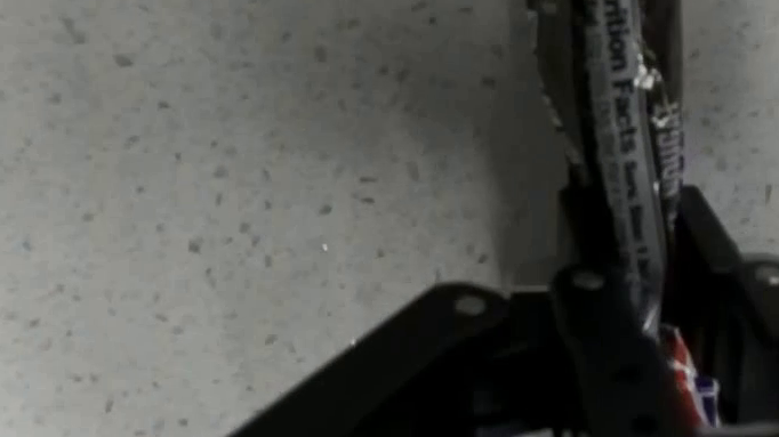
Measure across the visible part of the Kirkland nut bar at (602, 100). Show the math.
Actual span ≈ 2.3 cm
Edges: (547, 102), (679, 99)
Span in the image = √((679 − 547)² + (102 − 99)²) = 132 px
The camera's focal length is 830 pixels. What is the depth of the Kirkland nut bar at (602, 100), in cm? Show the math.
Depth = focal length × actual span / span in the image = 830 × 2.3 / 132 = 14.5 cm
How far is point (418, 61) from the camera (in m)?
0.177
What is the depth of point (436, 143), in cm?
18.1
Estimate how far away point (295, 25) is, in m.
0.178
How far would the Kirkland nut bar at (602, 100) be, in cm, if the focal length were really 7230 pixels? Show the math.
Depth = focal length × actual span / span in the image = 7230 × 2.3 / 132 = 126.0 cm
